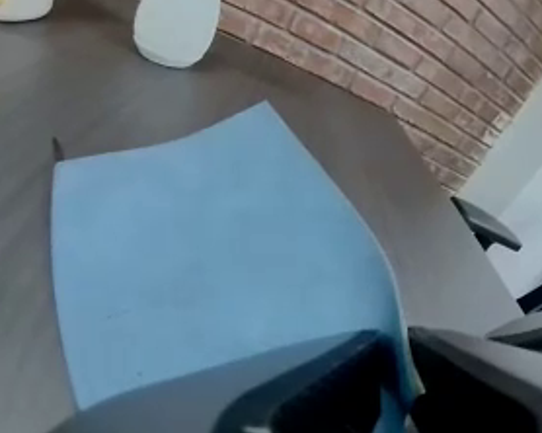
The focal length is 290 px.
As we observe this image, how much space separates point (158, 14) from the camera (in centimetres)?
32.0

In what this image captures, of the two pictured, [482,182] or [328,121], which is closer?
[328,121]

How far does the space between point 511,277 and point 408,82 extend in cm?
75.2

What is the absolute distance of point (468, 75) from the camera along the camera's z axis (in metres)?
0.567

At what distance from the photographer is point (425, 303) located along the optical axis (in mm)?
213

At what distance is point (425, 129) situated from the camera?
2.232 ft

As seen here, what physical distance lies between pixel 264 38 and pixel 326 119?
29.5 centimetres

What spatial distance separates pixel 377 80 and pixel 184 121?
516 mm

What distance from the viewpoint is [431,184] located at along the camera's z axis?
41.6 cm

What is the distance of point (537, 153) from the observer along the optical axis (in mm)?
521

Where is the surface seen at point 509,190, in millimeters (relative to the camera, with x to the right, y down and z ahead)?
(615, -62, 593)

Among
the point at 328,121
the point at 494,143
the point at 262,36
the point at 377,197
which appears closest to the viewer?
the point at 377,197

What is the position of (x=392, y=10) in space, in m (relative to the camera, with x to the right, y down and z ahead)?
(0.230, -0.453, 0.512)

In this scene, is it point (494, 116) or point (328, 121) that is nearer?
point (328, 121)

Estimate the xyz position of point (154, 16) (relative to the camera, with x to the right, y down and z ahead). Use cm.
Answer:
(-15.4, -22.5, 32.2)

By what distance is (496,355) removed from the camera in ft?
0.208

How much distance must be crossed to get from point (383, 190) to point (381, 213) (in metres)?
0.055

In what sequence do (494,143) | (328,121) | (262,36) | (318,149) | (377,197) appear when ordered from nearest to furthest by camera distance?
1. (377,197)
2. (318,149)
3. (328,121)
4. (262,36)
5. (494,143)

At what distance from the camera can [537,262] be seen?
70.3cm

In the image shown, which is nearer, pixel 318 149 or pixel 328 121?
pixel 318 149

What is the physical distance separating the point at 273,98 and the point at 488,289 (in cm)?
38.4

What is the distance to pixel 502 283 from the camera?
268mm

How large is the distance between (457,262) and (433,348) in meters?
0.243
